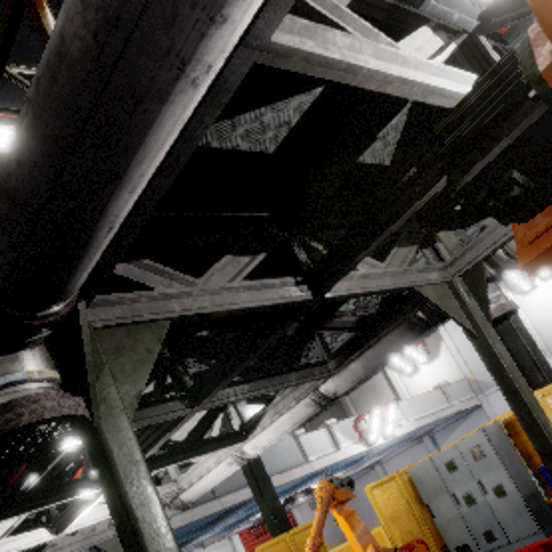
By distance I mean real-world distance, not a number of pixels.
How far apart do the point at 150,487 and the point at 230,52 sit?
210 centimetres

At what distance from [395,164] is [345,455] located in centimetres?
2051

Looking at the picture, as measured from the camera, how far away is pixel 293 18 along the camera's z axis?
2.50m

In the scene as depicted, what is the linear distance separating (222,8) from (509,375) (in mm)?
4795

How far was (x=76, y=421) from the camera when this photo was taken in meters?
3.15

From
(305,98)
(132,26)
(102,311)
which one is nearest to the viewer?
(132,26)

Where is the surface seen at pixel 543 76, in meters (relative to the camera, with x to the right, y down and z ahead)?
(0.36, -0.27, 0.85)

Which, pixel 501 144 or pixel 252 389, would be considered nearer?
pixel 501 144

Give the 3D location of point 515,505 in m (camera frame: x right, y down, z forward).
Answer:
(4.29, 4.10, 10.89)

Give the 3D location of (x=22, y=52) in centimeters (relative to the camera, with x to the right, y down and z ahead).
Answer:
(-339, -300, 910)

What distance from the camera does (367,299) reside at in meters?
25.1

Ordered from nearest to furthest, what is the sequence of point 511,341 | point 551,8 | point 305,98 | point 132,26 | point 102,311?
point 551,8 → point 132,26 → point 102,311 → point 305,98 → point 511,341

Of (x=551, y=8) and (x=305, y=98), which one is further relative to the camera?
(x=305, y=98)

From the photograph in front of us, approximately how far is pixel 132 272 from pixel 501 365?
3537 mm

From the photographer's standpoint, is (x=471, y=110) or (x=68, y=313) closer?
(x=471, y=110)

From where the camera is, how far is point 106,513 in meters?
9.21

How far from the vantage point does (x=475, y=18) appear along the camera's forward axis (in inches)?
136

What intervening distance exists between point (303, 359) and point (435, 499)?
17.9 meters

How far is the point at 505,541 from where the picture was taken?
11.1 m

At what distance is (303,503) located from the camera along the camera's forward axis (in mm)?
35628

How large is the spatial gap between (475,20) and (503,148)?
2895mm

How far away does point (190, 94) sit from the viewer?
211cm

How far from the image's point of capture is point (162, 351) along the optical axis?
20.9 ft
